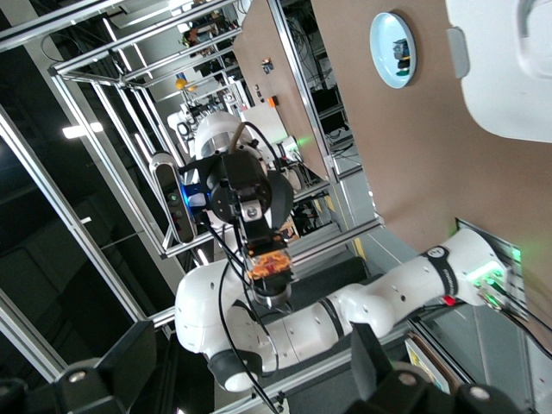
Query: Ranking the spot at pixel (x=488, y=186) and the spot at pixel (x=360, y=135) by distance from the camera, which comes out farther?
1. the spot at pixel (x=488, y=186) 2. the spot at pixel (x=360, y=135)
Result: 2.
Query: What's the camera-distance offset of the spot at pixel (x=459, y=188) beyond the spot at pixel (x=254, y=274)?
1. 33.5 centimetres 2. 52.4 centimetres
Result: 2.
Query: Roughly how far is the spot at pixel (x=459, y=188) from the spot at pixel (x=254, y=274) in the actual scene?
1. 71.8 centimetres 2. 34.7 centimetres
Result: 1.
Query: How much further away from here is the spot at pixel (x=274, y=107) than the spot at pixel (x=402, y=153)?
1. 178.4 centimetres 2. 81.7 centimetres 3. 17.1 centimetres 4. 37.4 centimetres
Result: 1.
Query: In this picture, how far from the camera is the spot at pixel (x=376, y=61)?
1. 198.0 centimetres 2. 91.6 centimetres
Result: 2.
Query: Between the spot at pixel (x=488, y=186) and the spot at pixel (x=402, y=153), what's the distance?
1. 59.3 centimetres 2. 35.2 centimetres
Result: 2.
